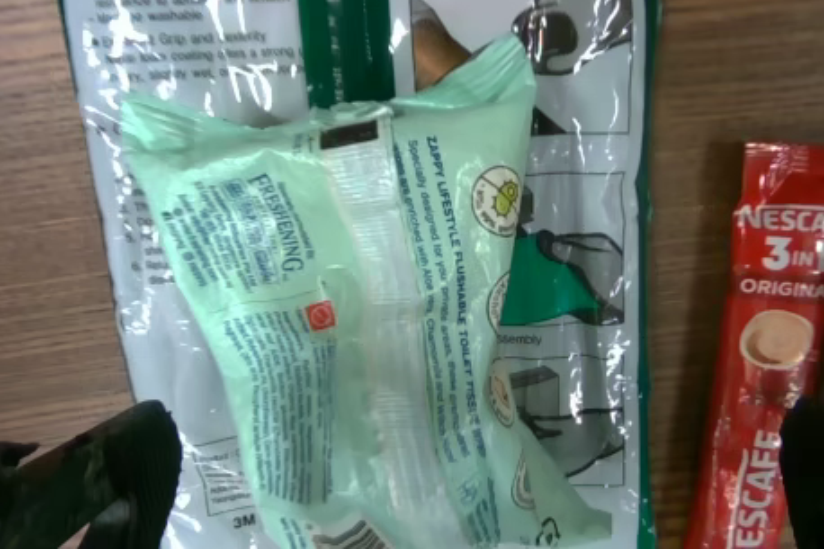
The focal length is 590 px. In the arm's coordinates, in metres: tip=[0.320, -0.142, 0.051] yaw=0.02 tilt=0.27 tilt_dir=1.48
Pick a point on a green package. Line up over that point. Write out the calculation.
Green package: pixel (335, 216)
Going straight down, the gripper lands at: (476, 376)
Offset right in the image ≈ -0.026 m
Offset up in the image ≈ 0.031 m
Image right, in the arm's axes = (cos(yaw), sin(yaw)) = (cos(0.02), sin(0.02)) = (1.000, 0.020)
Image up, in the arm's axes = (-sin(yaw), cos(yaw)) = (-0.020, 1.000)
Move = offset right * image right + offset up * image up = -0.026 * (1.000, 0.020) + 0.031 * (-0.020, 1.000) = (-0.027, 0.030) m
Goal = tip + move = (0.320, -0.142) + (-0.027, 0.030) = (0.293, -0.112) m
Distance to move = sqrt((-0.027)^2 + 0.030^2) = 0.040 m
Lined up before moving (within 0.02 m)? 0.040 >= 0.02, so no
